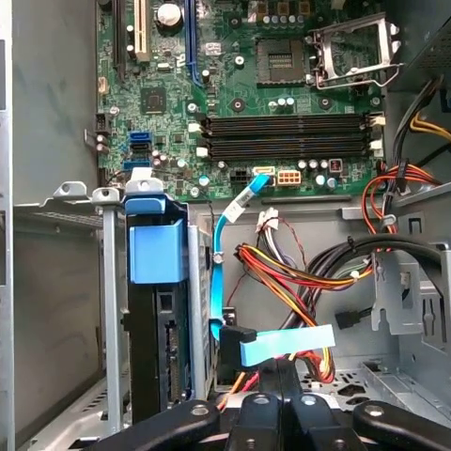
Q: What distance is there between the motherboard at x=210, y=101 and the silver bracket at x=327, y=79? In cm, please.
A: 10.0
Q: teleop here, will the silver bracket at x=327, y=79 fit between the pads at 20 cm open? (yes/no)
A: Yes.
